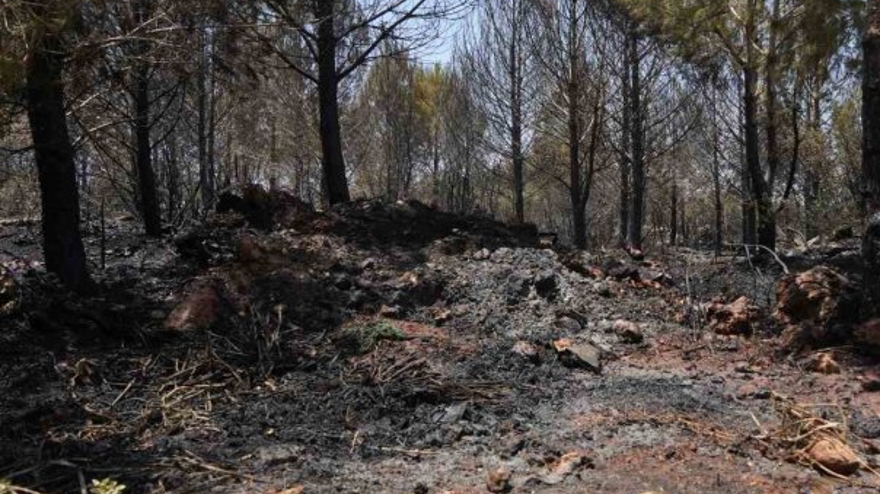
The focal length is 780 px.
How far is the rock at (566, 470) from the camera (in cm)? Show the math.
Opposite edges: (539, 479), (588, 456)
Actual size ≈ 24.9 cm
Apparent size = √((588 - 539)² + (479 - 456)²) = 54 px
Depth = focal length · actual size / apparent size = 780 · 24.9 / 54 = 359.7 cm
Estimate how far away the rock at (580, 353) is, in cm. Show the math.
Opposite edges: (551, 346), (602, 357)
Actual size ≈ 35.5 cm
Apparent size = √((602 - 551)² + (357 - 346)²) = 52 px
Depth = focal length · actual size / apparent size = 780 · 35.5 / 52 = 532.5 cm
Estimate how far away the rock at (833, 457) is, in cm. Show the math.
Opposite edges: (816, 437), (856, 473)
Actual size ≈ 24.8 cm
Apparent size = √((856 - 816)² + (473 - 437)²) = 54 px
Depth = focal length · actual size / apparent size = 780 · 24.8 / 54 = 358.2 cm
